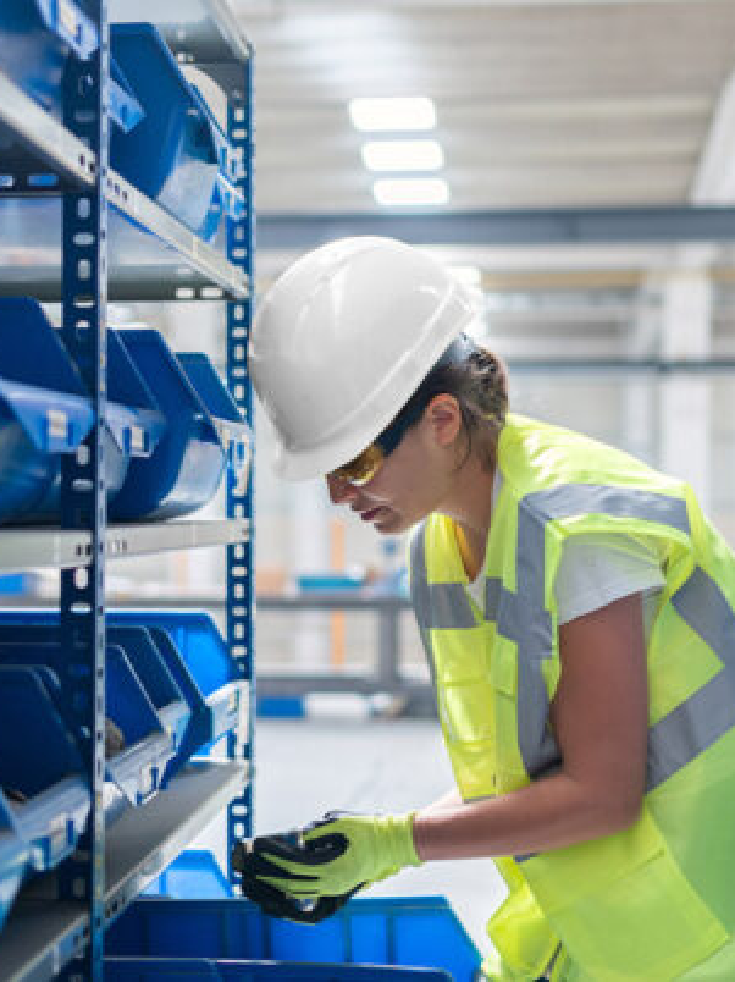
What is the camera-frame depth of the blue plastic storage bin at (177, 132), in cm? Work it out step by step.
Opposite edges: (114, 24), (210, 241)
Physical size across the view ≈ 38.6 cm
Size in pixels = √((210 − 114)² + (241 − 24)²) = 237 px
Focal length ≈ 1470 px
Depth = focal length × physical size ÷ size in pixels = 1470 × 38.6 ÷ 237 = 239.4 cm
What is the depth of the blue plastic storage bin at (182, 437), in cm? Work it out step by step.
Opposite edges: (150, 328), (148, 522)
Physical size across the view ≈ 31.5 cm
Size in pixels = √((150 − 148)² + (522 − 328)²) = 194 px
Depth = focal length × physical size ÷ size in pixels = 1470 × 31.5 ÷ 194 = 238.7 cm
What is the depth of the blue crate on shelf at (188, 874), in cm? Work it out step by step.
Opposite edges: (142, 894), (234, 894)
Physical size across the view ≈ 19.1 cm
Size in pixels = 234 − 142 = 92 px
Depth = focal length × physical size ÷ size in pixels = 1470 × 19.1 ÷ 92 = 305.2 cm
